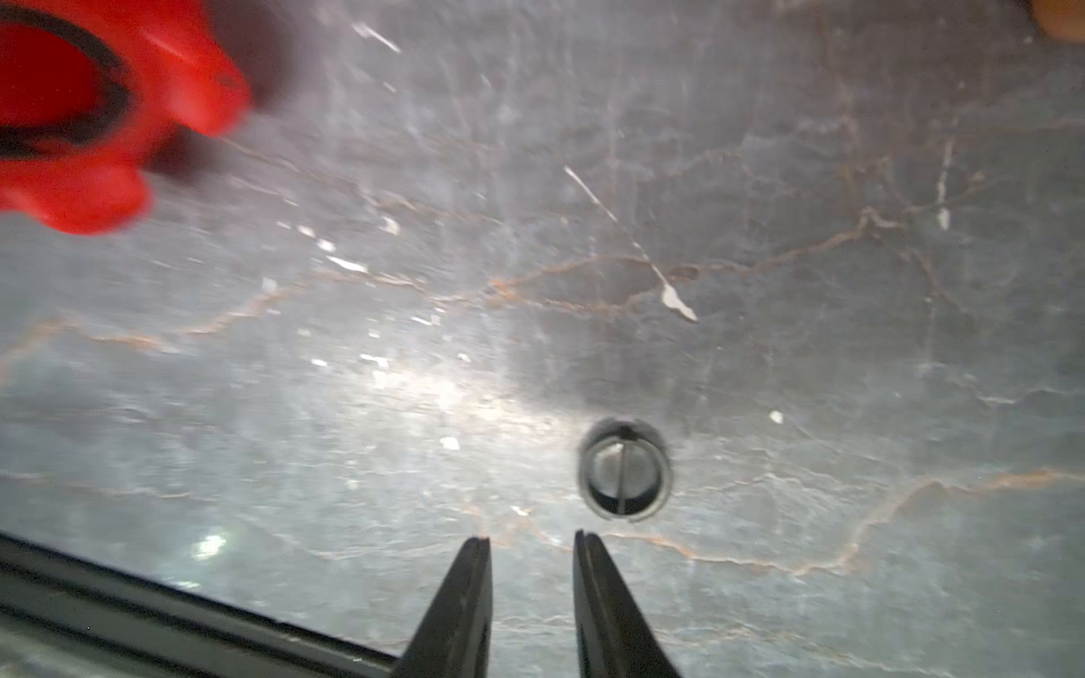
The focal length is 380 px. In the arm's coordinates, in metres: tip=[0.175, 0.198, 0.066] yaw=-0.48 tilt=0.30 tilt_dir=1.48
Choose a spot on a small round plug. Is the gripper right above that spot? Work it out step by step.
Small round plug: at (623, 468)
Spot straight below the gripper: (551, 443)
Gap right in the image ≈ 0.030 m
Gap up in the image ≈ -0.008 m
Image right, in the arm's axes = (cos(yaw), sin(yaw)) = (cos(-0.48), sin(-0.48)) = (0.887, -0.462)
Image up, in the arm's axes = (-sin(yaw), cos(yaw)) = (0.462, 0.887)
Move = gap right * image right + gap up * image up = 0.030 * (0.887, -0.462) + (-0.008) * (0.462, 0.887) = (0.023, -0.021) m
Goal = tip + move = (0.175, 0.198) + (0.023, -0.021) = (0.198, 0.177) m
Length of the move = sqrt(0.023^2 + (-0.021)^2) = 0.031 m
Lined up (within 0.02 m)? 0.031 >= 0.02, so no
